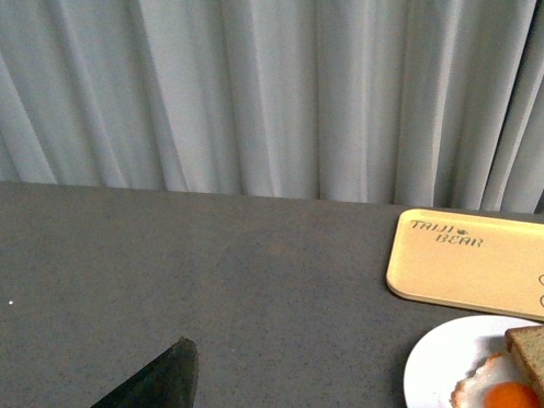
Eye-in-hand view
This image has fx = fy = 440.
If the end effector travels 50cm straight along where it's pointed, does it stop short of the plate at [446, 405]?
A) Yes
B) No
B) No
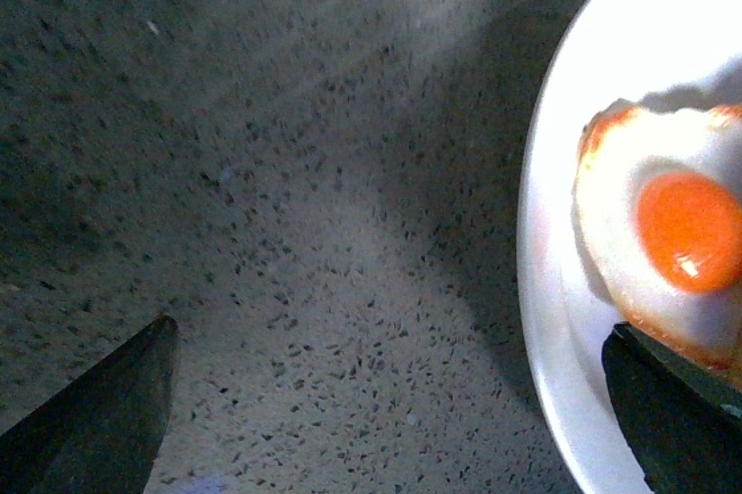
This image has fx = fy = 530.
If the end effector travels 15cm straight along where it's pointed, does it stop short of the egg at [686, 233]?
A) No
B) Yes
A) No
